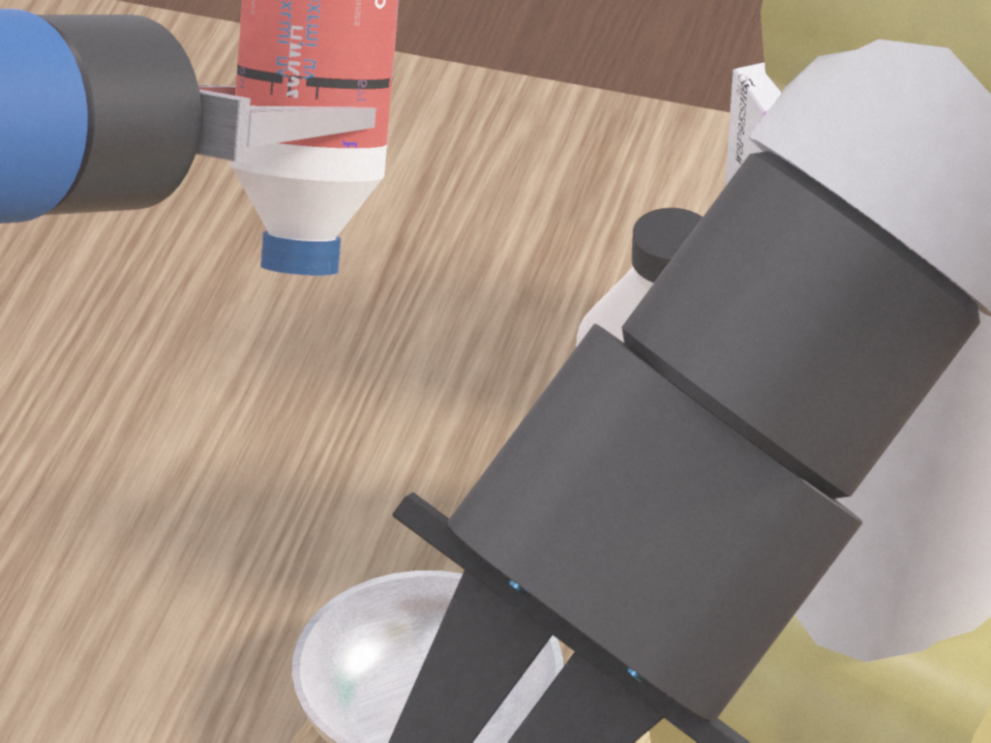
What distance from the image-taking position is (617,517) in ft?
2.806

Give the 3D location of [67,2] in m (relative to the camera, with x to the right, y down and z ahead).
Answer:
(-0.204, -0.176, 1.766)

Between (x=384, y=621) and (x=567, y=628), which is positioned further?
(x=384, y=621)

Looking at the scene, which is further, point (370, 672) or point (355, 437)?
point (355, 437)

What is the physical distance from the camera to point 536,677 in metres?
1.416

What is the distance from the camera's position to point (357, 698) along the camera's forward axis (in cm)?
142.4

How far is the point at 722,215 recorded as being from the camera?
2.831 feet

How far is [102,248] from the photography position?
1.631 m

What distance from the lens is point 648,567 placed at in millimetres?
855

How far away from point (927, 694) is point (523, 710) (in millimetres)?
323

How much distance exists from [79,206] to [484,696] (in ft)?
1.525

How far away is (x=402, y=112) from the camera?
170.6 centimetres

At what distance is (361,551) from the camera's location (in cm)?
149.1

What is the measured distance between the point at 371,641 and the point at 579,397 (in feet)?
1.932

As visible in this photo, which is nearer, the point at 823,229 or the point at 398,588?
the point at 823,229

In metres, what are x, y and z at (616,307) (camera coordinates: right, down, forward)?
(0.045, -0.024, 1.382)

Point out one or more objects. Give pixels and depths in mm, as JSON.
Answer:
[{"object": "bottle", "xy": [315, 74], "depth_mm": 1380}]

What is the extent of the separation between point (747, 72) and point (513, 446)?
0.601 meters
